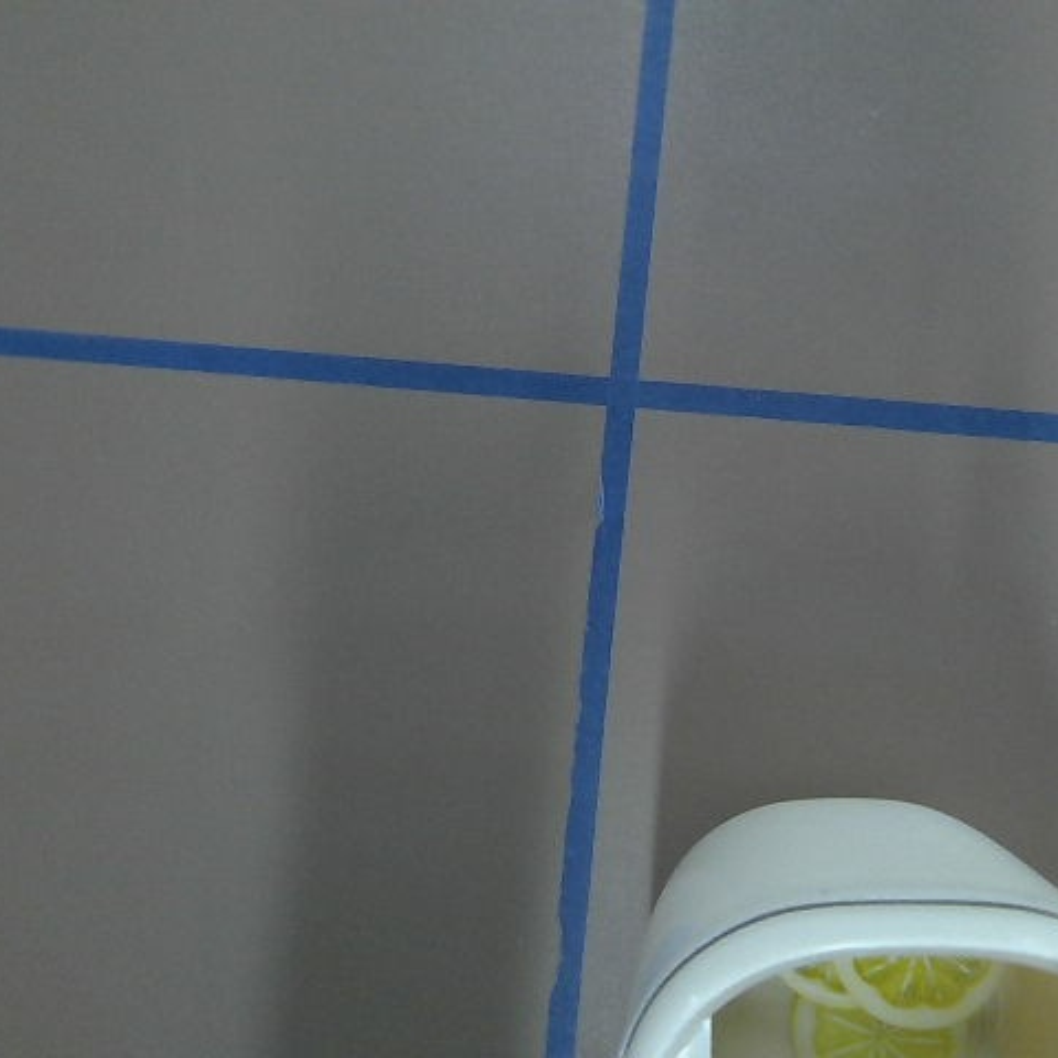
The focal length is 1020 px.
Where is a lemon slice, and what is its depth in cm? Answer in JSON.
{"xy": [904, 990], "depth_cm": 32.8}
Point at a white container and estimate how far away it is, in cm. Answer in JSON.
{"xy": [801, 882], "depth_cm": 23.7}
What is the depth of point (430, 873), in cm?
35.2
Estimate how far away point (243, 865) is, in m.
0.354
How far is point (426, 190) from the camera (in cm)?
35.9
